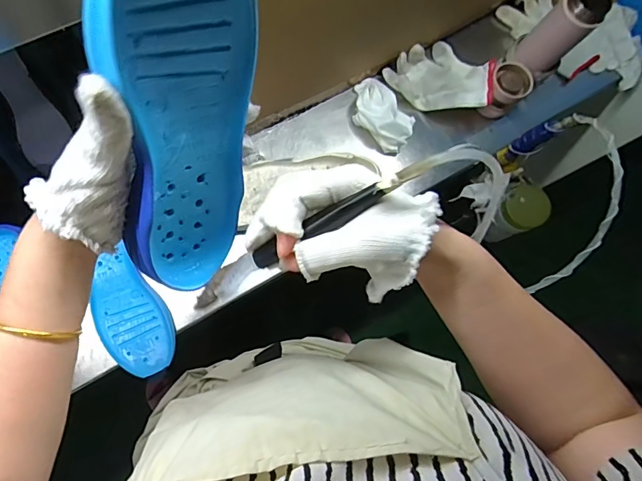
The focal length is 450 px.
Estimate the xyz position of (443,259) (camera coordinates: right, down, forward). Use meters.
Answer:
(0.080, 0.013, 0.309)

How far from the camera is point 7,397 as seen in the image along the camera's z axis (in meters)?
0.26

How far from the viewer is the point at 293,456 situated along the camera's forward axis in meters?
0.23

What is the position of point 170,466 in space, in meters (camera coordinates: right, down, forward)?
(-0.084, 0.126, 0.239)

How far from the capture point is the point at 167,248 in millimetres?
325

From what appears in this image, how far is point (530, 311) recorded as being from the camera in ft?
1.13

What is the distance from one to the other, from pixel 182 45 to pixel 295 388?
22.3cm

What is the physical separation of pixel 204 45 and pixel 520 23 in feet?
2.64

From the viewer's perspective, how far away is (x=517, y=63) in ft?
2.63

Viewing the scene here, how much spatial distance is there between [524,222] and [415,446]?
69.5 cm

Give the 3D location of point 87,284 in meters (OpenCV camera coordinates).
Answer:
(-0.164, 0.031, 0.299)

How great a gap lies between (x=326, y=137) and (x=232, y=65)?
480 mm

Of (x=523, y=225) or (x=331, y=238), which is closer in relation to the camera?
(x=331, y=238)

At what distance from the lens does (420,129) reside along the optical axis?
78.8 cm

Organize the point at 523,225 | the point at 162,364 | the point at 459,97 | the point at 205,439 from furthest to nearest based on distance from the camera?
the point at 523,225, the point at 459,97, the point at 162,364, the point at 205,439

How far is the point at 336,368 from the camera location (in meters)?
0.33

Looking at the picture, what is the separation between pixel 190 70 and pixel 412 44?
1.954 feet

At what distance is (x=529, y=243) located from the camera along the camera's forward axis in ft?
4.02

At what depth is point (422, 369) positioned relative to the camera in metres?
0.31

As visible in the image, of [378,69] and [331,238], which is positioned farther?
[378,69]

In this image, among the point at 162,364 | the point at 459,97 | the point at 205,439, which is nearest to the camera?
the point at 205,439

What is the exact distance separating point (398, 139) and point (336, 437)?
1.941ft

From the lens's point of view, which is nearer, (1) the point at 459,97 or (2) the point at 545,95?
(1) the point at 459,97
